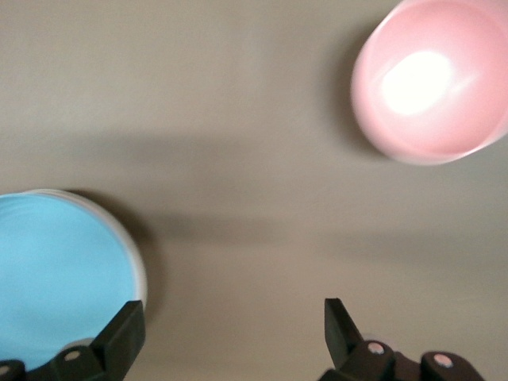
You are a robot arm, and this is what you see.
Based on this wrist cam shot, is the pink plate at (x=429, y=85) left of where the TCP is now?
no
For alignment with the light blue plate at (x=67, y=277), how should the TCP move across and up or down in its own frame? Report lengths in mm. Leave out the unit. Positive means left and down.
(189, 51)
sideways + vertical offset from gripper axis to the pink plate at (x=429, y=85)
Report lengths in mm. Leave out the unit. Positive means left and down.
(-174, -144)
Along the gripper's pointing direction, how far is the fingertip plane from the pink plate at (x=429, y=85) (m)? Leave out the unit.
0.14
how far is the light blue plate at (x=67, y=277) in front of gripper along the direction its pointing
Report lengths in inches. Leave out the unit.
6
